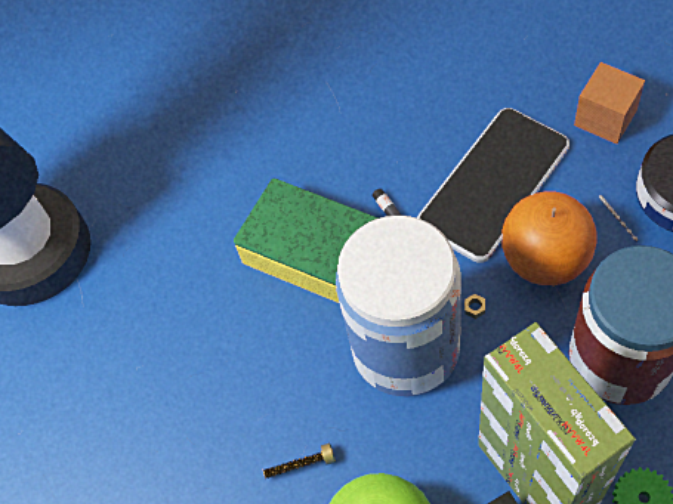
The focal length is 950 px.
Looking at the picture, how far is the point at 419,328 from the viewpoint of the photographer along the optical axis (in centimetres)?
62.1

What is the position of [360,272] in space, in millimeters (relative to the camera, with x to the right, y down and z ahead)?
(16, 14, 625)

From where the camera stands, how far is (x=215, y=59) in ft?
2.983

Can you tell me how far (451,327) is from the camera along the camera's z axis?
0.654 metres

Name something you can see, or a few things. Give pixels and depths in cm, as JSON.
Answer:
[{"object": "jar", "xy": [635, 322], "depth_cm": 61.3}, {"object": "phone", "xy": [494, 182], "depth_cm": 80.2}]

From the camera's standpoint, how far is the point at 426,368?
2.231 feet

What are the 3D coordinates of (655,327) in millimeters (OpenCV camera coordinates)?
(211, 50, 610)

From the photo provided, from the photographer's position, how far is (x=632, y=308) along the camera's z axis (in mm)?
618

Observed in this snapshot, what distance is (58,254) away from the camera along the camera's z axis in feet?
2.564

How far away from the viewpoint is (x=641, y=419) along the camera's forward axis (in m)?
0.696

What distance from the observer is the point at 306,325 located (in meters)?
0.766
